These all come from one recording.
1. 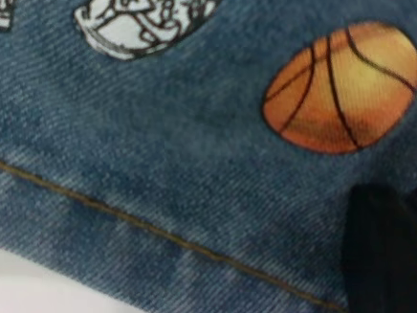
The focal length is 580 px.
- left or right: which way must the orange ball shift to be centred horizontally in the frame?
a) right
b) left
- b
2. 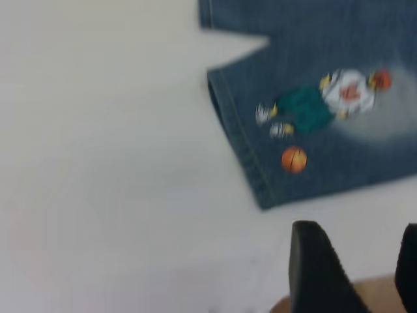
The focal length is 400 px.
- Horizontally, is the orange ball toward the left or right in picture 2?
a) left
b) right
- b
